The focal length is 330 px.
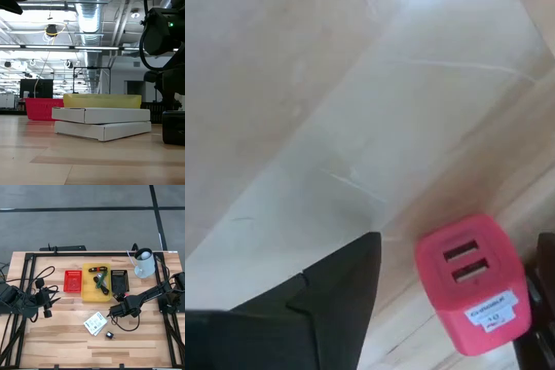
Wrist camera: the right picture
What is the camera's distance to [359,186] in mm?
104

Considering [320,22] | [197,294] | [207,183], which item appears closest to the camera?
[320,22]

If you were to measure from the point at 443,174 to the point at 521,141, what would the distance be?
2.8 cm

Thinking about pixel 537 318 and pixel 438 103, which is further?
pixel 537 318

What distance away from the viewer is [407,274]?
13.6 centimetres

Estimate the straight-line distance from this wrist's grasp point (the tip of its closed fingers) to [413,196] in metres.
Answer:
0.02

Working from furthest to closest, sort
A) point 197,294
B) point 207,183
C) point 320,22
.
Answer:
point 197,294 → point 207,183 → point 320,22

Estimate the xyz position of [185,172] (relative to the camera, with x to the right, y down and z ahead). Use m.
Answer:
(-0.045, -0.003, 0.092)

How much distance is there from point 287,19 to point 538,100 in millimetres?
72

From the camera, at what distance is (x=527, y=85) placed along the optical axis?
9.2 centimetres

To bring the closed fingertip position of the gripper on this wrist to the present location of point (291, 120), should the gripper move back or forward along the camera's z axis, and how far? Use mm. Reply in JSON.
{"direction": "back", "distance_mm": 18}

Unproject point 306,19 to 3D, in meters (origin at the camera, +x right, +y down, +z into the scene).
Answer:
(-0.013, -0.035, 0.074)

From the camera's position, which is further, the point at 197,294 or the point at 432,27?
the point at 197,294

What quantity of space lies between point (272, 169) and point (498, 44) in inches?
2.71

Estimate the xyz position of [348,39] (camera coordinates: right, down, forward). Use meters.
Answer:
(-0.004, -0.033, 0.078)

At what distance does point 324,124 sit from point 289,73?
15mm

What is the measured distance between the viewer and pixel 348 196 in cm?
10.6

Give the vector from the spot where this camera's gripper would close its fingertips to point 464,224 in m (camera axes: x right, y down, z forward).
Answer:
(0.005, -0.005, 0.014)

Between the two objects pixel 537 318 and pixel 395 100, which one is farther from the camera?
pixel 537 318

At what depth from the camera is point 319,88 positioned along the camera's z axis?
0.08 m

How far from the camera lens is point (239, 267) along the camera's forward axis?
116 millimetres

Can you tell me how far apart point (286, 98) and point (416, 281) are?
93 mm

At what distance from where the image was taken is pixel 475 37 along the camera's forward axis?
0.266 feet

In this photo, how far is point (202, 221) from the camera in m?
0.10

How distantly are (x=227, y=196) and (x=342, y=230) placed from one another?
3.5 cm

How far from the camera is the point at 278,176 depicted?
97mm

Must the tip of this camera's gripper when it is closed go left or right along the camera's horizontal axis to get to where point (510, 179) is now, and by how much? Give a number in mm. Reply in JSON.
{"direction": "right", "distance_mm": 21}
